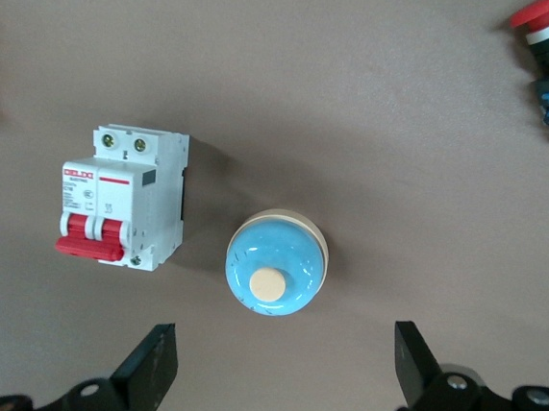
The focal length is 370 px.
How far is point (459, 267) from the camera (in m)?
0.234
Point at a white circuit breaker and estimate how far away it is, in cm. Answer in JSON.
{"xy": [122, 194], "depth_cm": 17.4}
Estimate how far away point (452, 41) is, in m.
0.208
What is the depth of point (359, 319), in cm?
24.7
